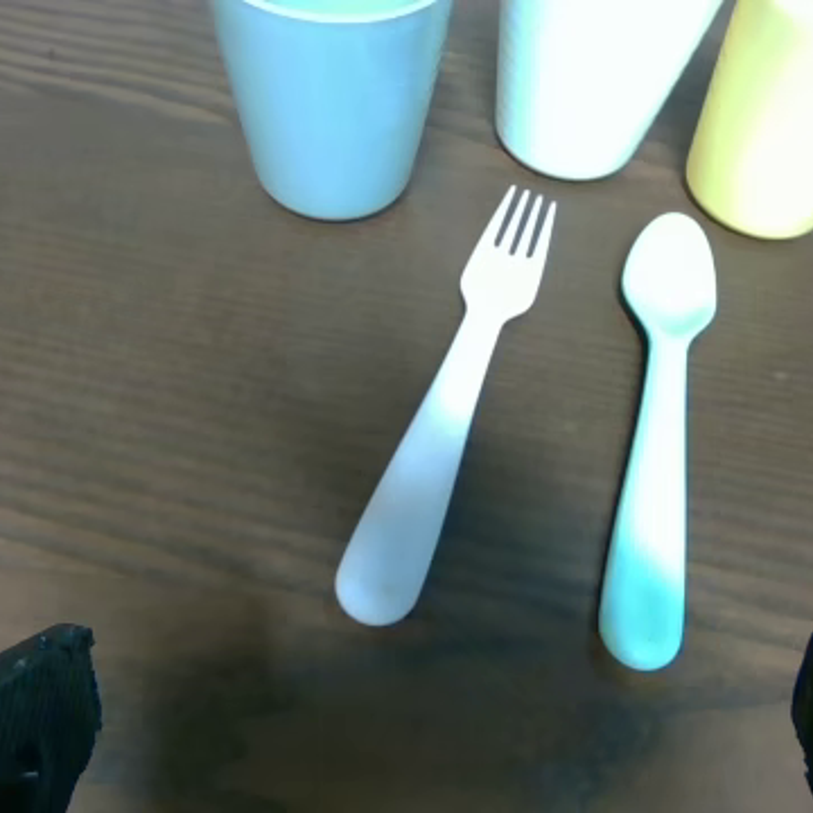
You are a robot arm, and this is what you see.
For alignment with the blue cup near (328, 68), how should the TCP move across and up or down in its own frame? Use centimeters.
left: 2.9 centimeters, up: 6.8 centimeters
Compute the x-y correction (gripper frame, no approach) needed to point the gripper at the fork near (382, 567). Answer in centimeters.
left: 1.3 centimeters, down: 5.1 centimeters
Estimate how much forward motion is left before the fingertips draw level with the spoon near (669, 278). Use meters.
about 0.177 meters
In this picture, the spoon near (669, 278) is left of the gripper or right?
right
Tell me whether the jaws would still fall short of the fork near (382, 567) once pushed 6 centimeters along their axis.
yes
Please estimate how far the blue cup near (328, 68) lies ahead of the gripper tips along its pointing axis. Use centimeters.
about 14.8 centimeters
